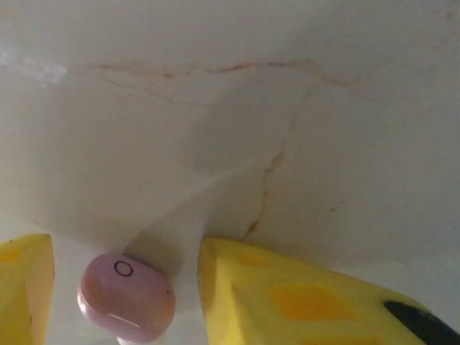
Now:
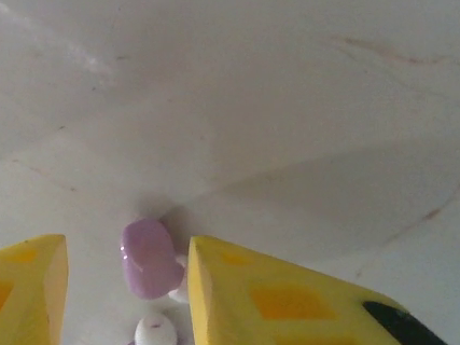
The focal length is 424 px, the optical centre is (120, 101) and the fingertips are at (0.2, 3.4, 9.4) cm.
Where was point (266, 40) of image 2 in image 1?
[31, 79]
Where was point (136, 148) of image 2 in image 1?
out of view
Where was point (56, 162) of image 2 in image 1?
out of view
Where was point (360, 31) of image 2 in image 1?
[108, 55]
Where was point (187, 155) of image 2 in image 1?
[14, 204]
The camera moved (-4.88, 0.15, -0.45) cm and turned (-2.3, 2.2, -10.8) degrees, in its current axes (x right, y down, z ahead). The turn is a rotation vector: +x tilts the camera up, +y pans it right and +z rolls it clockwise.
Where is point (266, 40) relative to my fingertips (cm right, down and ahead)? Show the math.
Same point in image 1: (31, 79)
Lens distortion: small
With the camera's turn undone = (31, 79) rotated by (2.3, -2.2, 10.8) degrees = (21, 44)
Parallax in x = 21 - 266 = -245 px
Pixels from centre = 21 - 120 = -99 px
Depth = (focal length * move right - pixels from centre * move ahead) / parallax = (424 * (-4.88) - (-99) * (-0.45)) / (-245) = (-2069.12 - 44.55) / (-245) = -2113.67 / (-245) = 8.6 cm
Right of the camera = (x - centre x) * depth / focal length = (266 - 120) * 8.6 / 424 = 3.0 cm
Down from the camera = (y - centre y) * depth / focal length = (40 - 101) * 8.6 / 424 = -1.2 cm
Offset = (right, down, depth) - fingertips = (3.0, -1.2, 8.6) - (0.2, 3.4, 9.4) = (2.8, -4.6, -0.8) cm
Between the fingers? no
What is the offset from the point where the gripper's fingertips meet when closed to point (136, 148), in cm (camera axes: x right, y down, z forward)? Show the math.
Same point in image 1: out of view, so can't triangulate
Estimated depth: about 10.7 cm
Right of the camera = (x - centre x) * depth / focal length = (136 - 120) * 10.7 / 424 = 0.4 cm
Down from the camera = (y - centre y) * depth / focal length = (148 - 101) * 10.7 / 424 = 1.2 cm
Offset = (right, down, depth) - fingertips = (0.4, 1.2, 10.7) - (0.2, 3.4, 9.4) = (0.2, -2.2, 1.3) cm
Between the fingers? no
